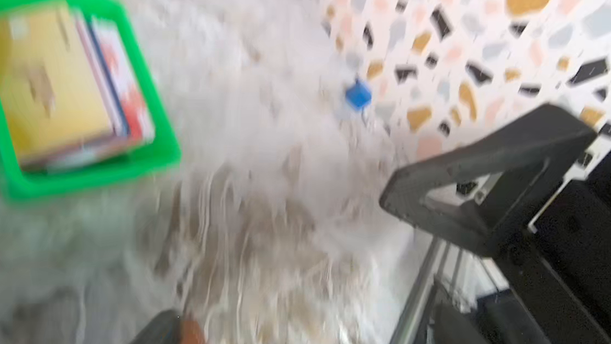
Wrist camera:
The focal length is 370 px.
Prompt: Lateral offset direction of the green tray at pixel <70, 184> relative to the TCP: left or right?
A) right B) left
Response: B) left

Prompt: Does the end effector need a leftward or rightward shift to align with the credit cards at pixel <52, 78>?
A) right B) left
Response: B) left

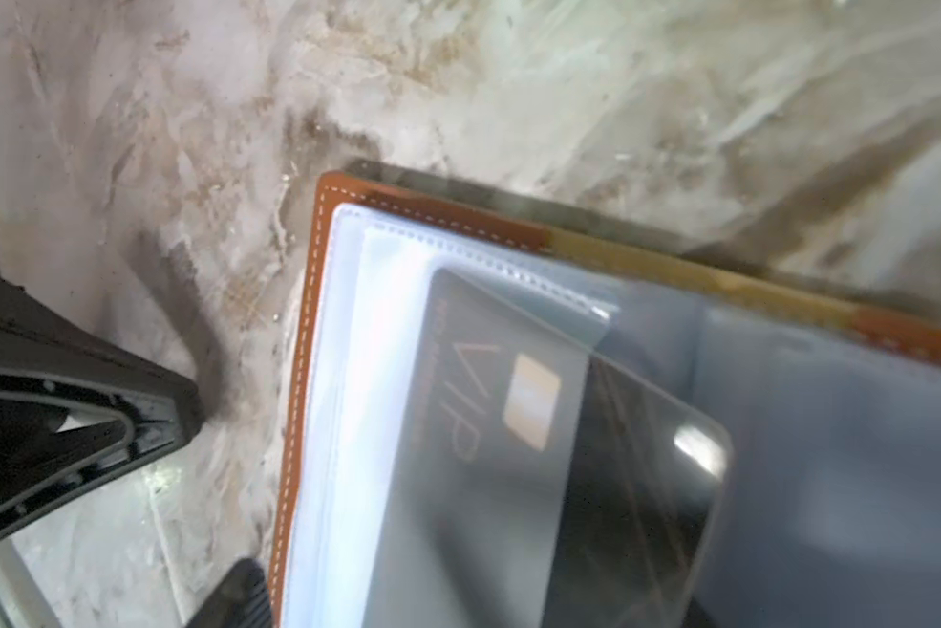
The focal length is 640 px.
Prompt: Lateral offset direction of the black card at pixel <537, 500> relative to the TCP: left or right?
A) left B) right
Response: B) right

